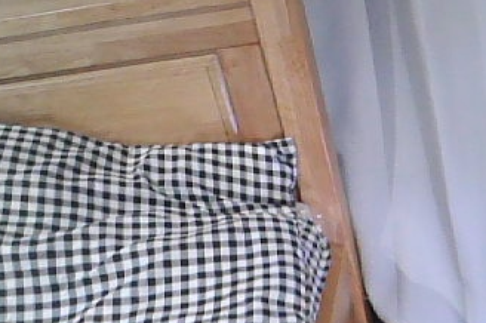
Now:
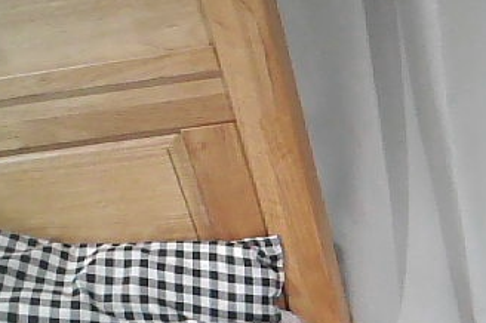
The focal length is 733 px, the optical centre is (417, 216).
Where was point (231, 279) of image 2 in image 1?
[256, 171]
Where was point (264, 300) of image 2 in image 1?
[282, 188]
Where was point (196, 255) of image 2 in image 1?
[228, 152]
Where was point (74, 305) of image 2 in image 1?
[137, 186]
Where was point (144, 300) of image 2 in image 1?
[189, 184]
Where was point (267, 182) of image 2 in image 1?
[284, 92]
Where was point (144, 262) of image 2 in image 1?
[188, 157]
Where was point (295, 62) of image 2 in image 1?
[304, 1]
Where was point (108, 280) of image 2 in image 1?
[161, 170]
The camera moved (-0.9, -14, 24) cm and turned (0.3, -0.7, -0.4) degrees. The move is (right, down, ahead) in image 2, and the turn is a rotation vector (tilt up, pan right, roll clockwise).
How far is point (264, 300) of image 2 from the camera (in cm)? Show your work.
In image 1: (282, 188)
Lens distortion: small
With the camera's turn undone = (282, 188) rotated by (-0.3, 0.7, 0.4) degrees = (291, 191)
Disparity in y = 191 - 300 = -109 px
Pixels from centre = 191 - 216 = -25 px
Depth = (focal length × move down - pixels from centre × move ahead) / disparity = (733 × (-14) - (-25) × 24) / (-109) = (-10262 - (-600)) / (-109) = -9662 / (-109) = 88.6 cm
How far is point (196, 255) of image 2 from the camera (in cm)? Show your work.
In image 1: (228, 152)
Lens distortion: small
With the camera's turn undone = (228, 152) rotated by (-0.3, 0.7, 0.4) degrees = (238, 155)
Disparity in y = 155 - 255 = -100 px
Pixels from centre = 155 - 216 = -61 px
Depth = (focal length × move down - pixels from centre × move ahead) / disparity = (733 × (-14) - (-61) × 24) / (-100) = (-10262 - (-1464)) / (-100) = -8798 / (-100) = 88.0 cm
